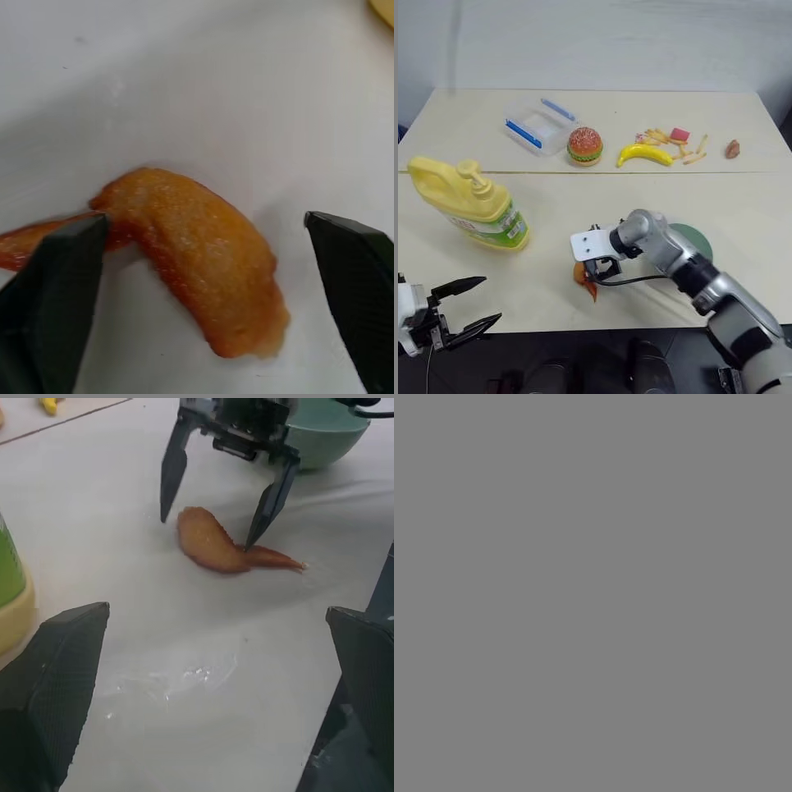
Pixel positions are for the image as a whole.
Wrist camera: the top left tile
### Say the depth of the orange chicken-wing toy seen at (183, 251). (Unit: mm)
99 millimetres

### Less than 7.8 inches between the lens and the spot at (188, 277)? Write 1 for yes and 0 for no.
1

